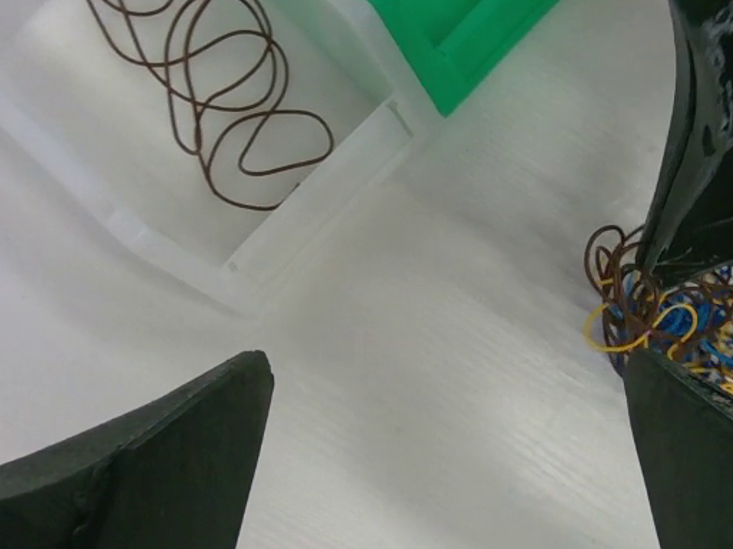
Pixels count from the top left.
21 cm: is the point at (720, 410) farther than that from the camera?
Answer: no
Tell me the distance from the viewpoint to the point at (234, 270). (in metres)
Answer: It's roughly 0.260 m from the lens.
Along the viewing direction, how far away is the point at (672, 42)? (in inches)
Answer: It's 11.5 in away.
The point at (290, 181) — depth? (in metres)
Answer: It's roughly 0.300 m from the lens.
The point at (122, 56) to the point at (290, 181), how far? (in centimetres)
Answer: 9.4 cm
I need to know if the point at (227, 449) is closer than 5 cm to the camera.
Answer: no
